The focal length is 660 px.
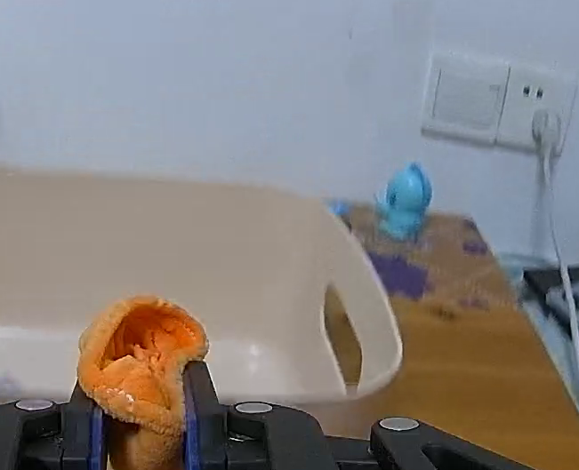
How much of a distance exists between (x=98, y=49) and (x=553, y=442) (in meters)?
0.547

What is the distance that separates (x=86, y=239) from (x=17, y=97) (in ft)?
1.107

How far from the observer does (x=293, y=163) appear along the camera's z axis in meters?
0.703

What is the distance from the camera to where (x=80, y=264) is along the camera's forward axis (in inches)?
15.88

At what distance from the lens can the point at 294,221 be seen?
402 mm

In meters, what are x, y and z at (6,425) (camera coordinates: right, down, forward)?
(-0.040, 0.028, 0.087)

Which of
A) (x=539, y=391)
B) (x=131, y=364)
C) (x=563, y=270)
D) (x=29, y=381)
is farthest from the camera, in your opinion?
(x=563, y=270)

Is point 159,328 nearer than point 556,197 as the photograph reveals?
Yes

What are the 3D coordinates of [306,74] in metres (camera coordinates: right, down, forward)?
(0.020, -0.162, 0.662)

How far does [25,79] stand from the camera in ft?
2.117

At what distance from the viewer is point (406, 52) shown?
2.154 ft

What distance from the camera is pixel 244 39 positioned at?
643mm

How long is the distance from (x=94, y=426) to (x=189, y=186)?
1.003 ft

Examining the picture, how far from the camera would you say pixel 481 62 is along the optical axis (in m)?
0.662

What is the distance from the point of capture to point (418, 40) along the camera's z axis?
0.652 m

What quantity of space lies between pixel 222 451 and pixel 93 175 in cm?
31.6

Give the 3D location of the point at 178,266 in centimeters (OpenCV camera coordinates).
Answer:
(-7.0, 2.0, 41.5)

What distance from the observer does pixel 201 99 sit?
667 millimetres

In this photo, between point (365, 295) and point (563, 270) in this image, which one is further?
point (563, 270)

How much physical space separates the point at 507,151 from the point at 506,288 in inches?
7.27

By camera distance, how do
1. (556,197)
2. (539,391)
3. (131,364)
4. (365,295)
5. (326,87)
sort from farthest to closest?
(556,197) → (326,87) → (539,391) → (365,295) → (131,364)

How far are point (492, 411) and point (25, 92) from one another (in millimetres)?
546

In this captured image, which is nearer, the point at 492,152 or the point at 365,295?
the point at 365,295
